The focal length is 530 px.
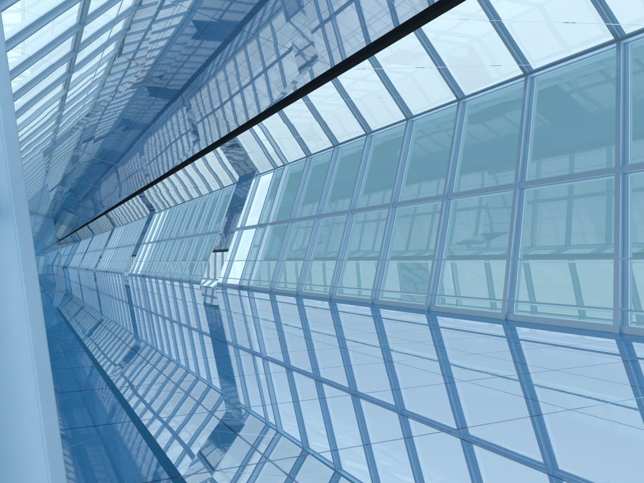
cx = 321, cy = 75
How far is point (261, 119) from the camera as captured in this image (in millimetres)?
10802

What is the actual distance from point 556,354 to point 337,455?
380 cm

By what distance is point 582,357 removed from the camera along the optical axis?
205 inches

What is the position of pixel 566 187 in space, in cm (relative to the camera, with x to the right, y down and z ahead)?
(2284, 1048, 4977)

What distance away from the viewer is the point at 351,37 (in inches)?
271

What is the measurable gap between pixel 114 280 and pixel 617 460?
91.0 ft

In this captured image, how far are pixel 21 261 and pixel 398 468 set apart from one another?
224 cm

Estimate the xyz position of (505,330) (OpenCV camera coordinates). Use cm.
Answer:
(252, 349, 729)

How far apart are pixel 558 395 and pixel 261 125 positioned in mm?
8174

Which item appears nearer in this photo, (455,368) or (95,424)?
(95,424)

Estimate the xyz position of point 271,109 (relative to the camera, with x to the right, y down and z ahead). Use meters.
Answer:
(-0.99, 0.67, 10.45)

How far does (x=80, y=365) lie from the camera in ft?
15.4

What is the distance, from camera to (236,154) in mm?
15175

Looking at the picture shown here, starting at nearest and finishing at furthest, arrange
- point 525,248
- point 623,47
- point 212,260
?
point 623,47 → point 212,260 → point 525,248

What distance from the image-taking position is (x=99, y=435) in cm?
279

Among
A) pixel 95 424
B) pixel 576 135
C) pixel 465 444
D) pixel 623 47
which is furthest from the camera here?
pixel 576 135

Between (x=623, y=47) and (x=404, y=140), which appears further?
(x=404, y=140)

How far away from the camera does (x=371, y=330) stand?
722 centimetres

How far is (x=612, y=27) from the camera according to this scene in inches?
321

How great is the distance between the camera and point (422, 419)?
3.11 m

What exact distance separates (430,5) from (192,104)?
5838 mm

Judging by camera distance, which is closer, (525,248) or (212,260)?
(212,260)

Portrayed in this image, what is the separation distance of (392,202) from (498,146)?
39007mm
